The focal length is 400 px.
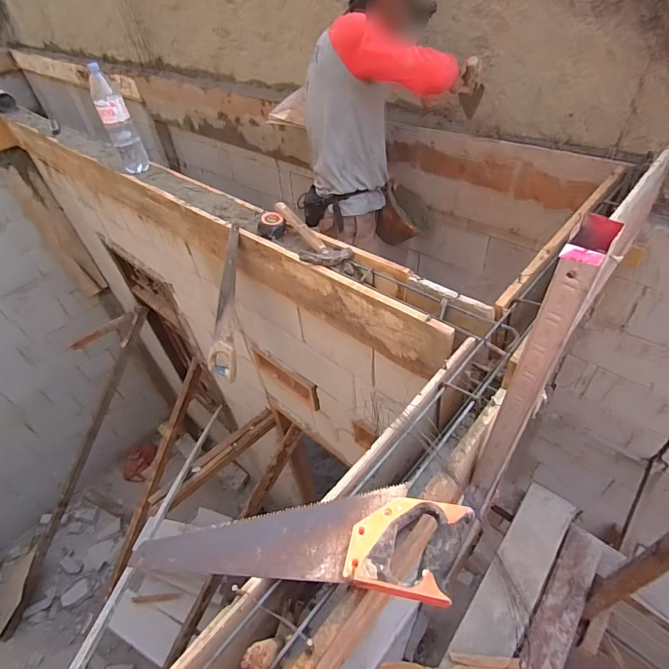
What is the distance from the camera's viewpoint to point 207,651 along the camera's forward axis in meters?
0.451

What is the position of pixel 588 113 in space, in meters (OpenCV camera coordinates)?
(0.809, -0.703, 1.264)

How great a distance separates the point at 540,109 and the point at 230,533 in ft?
5.151

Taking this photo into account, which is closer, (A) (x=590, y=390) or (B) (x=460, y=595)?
(B) (x=460, y=595)

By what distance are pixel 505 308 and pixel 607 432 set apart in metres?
1.317

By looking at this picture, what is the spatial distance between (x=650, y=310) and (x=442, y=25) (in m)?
1.226

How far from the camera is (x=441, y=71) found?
3.219 feet

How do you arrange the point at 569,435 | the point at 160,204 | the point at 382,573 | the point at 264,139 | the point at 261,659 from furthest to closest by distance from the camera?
the point at 264,139 → the point at 569,435 → the point at 160,204 → the point at 382,573 → the point at 261,659

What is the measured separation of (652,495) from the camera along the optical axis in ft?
5.618

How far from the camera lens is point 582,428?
1.813 metres

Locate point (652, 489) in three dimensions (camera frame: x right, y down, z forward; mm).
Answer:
(1366, 664, 1701)

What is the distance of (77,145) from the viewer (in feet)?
5.709

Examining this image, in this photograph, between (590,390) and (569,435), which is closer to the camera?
(590,390)

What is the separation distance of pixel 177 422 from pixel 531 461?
6.718 feet

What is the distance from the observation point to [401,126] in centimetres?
170.0

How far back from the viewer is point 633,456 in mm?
1681

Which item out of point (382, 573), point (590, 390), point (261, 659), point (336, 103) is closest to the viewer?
point (261, 659)

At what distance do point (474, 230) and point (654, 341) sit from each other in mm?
753

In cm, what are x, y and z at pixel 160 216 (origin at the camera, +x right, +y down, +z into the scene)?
(-63.7, -43.2, 145.1)

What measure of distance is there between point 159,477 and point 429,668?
1.819 m

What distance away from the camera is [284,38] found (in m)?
1.820

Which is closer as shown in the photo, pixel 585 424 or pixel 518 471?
pixel 585 424

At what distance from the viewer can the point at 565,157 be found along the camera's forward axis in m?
1.260
